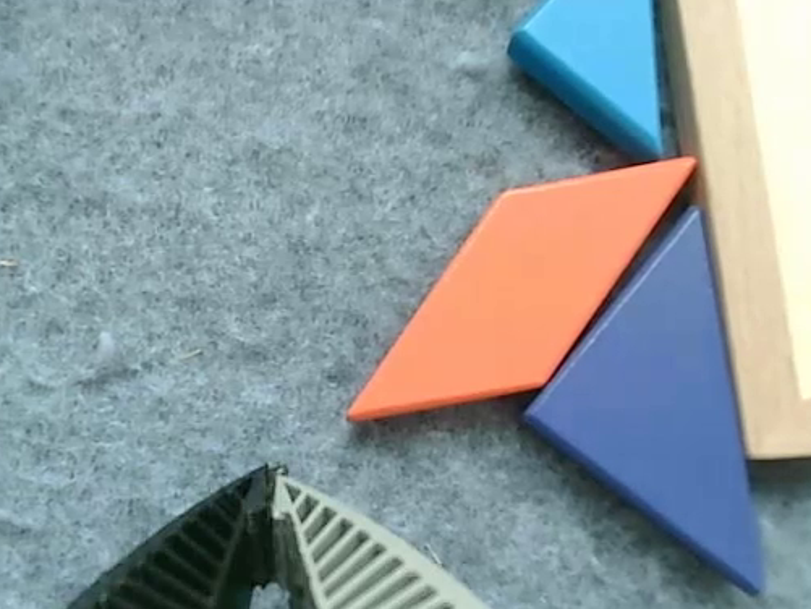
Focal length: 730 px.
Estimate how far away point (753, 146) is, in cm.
12.7
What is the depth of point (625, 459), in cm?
12.1
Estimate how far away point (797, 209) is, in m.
0.13
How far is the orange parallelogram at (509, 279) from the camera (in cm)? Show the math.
Actual span ≈ 2.5 cm
Edge pixels: (462, 246), (582, 332)
Span in the image = √((582 − 462)² + (332 − 246)²) = 148 px
Depth = focal length × actual span ÷ span in the image = 730 × 2.5 ÷ 148 = 12.3 cm
